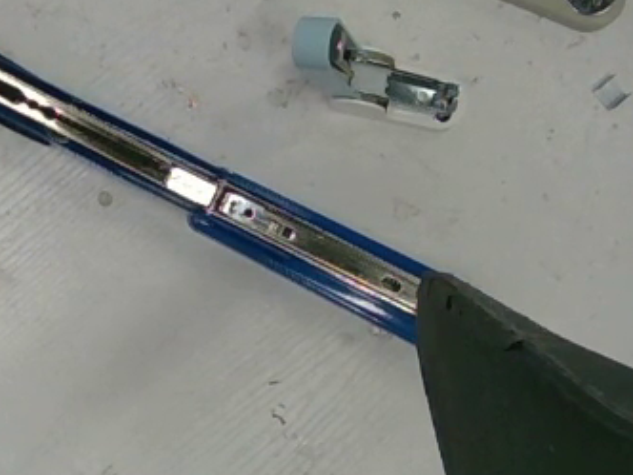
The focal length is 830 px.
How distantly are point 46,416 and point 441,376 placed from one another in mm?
279

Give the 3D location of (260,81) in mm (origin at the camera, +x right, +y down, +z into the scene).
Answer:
(-28, -75, 392)

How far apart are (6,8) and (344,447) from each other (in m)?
0.261

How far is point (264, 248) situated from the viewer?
0.374m

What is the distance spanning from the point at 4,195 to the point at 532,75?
263 millimetres

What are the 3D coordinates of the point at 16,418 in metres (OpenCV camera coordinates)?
(-0.138, 0.083, 0.368)

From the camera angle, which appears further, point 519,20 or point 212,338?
point 519,20

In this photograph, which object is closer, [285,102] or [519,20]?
[285,102]

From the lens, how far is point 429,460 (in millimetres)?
411

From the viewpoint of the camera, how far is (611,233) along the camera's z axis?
43.1cm

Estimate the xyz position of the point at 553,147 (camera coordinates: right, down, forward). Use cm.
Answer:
(11.5, -4.5, 42.4)

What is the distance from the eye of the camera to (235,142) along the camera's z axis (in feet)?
1.278

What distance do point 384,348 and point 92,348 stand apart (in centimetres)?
13.8

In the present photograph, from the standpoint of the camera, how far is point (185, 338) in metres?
0.385

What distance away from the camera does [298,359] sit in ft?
1.301

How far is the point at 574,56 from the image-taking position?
1.400 feet

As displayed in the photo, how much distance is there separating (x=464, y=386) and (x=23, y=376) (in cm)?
29.0

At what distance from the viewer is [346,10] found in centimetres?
40.1

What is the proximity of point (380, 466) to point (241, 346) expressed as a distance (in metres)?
0.088

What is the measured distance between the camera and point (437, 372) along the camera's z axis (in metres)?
0.142
